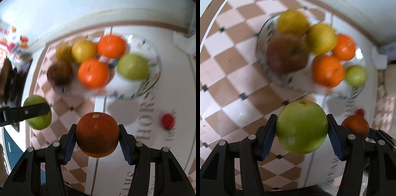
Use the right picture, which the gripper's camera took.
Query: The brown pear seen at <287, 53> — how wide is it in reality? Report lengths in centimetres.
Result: 6.2cm
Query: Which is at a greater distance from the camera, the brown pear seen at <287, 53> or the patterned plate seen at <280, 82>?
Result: the patterned plate
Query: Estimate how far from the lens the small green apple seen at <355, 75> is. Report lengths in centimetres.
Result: 20.7cm
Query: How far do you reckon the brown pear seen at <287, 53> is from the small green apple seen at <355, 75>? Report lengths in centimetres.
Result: 15.3cm
